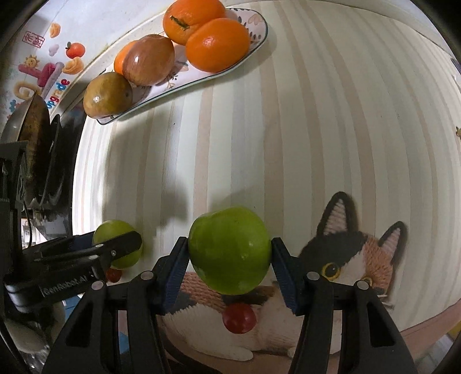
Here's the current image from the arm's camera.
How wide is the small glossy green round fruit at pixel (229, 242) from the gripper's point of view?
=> 4.9 cm
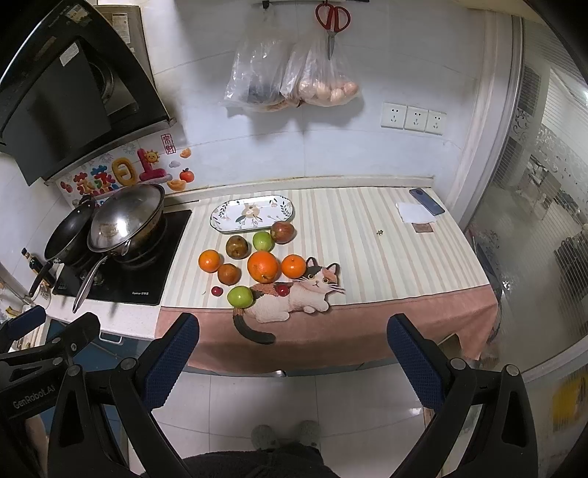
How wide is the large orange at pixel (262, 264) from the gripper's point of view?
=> 7.8 cm
